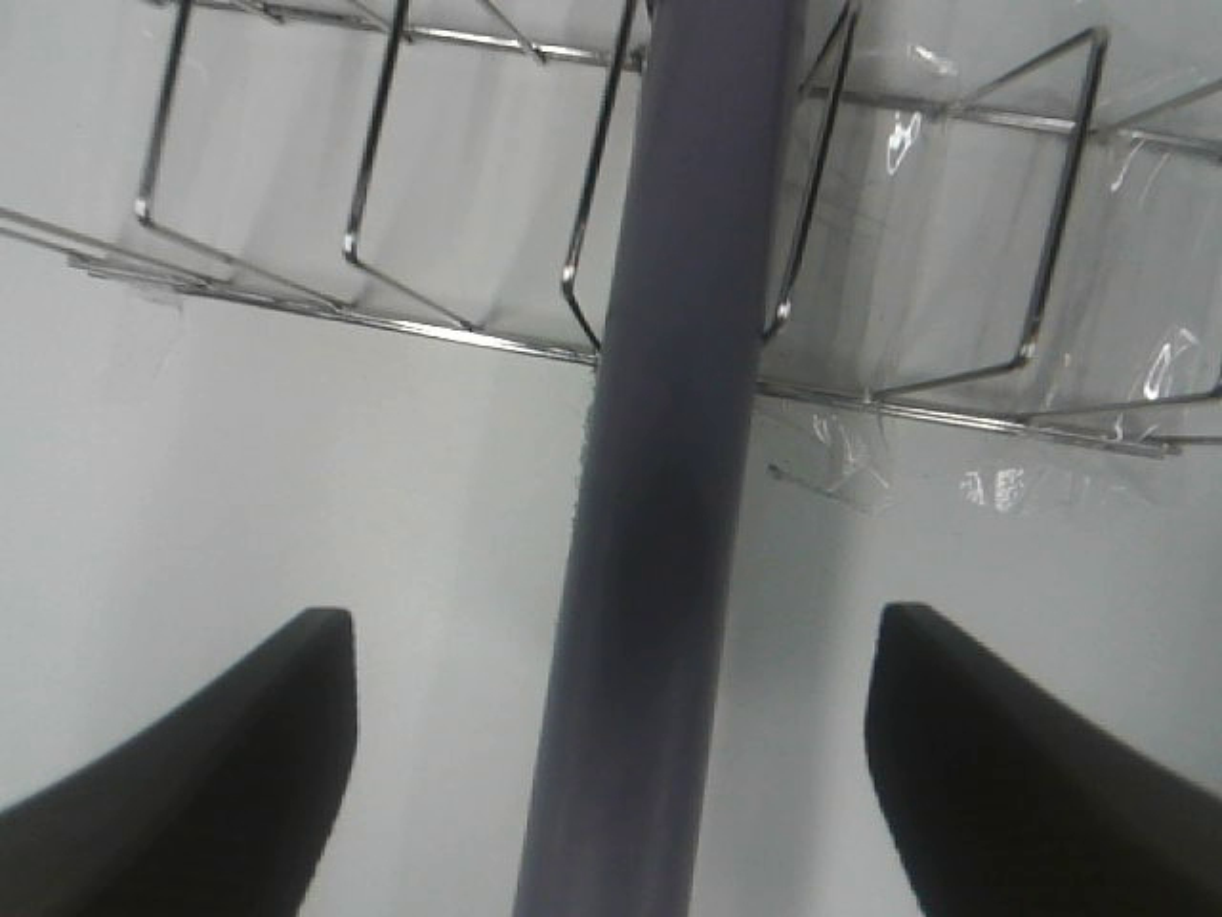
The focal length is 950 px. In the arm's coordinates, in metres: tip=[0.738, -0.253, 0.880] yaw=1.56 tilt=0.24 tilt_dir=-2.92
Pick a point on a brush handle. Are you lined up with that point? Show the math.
Brush handle: at (669, 480)
Going straight down, the gripper lands at: (622, 554)
Error right in the picture ≈ 0.009 m
Error up in the picture ≈ 0.013 m
Picture right, in the arm's axes = (cos(yaw), sin(yaw)) = (cos(1.56), sin(1.56)) = (0.011, 1.000)
Picture up, in the arm's axes = (-sin(yaw), cos(yaw)) = (-1.000, 0.011)
Move = error right × picture right + error up × picture up = 0.009 × (0.011, 1.000) + 0.013 × (-1.000, 0.011) = (-0.013, 0.009) m
New position = tip + move = (0.738, -0.253) + (-0.013, 0.009) = (0.725, -0.244) m
Length of the move = √((-0.013)² + 0.009²) = 0.016 m
Lined up (within 0.02 m)? 0.016 < 0.02, so yes
